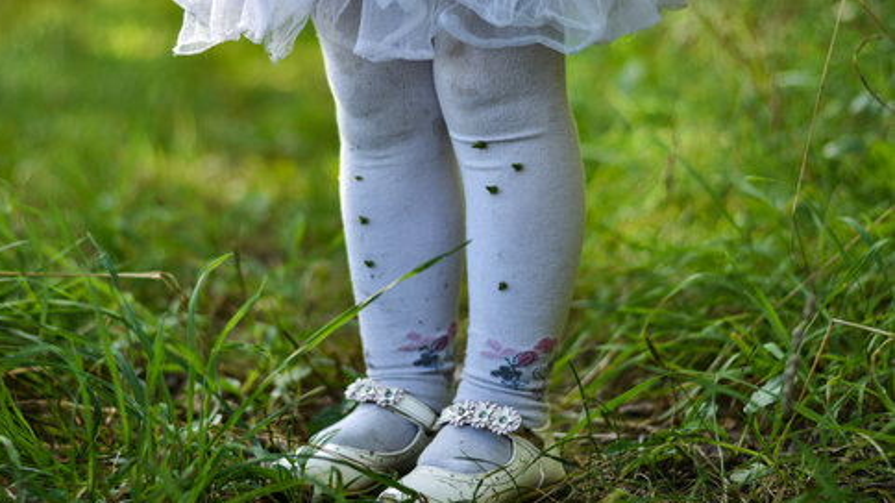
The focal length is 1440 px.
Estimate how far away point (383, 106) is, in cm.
98.0
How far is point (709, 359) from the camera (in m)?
1.12
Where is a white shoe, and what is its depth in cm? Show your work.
Pixel: (363, 459)
Edge pixels: (304, 478), (429, 407)
Span in pixels = √((429 - 304)² + (478 - 407)²) = 144 px
Actual span ≈ 9.4 cm
Distance from the camera = focal length × actual span / span in pixels = 1440 × 9.4 / 144 = 94.0 cm
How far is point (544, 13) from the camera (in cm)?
87.8
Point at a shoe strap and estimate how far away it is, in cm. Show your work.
Pixel: (392, 402)
Edge pixels: (350, 385), (437, 418)
Span in pixels = √((437 - 350)² + (418 - 385)²) = 93 px
Actual span ≈ 6.4 cm
Distance from the camera = focal length × actual span / span in pixels = 1440 × 6.4 / 93 = 99.1 cm
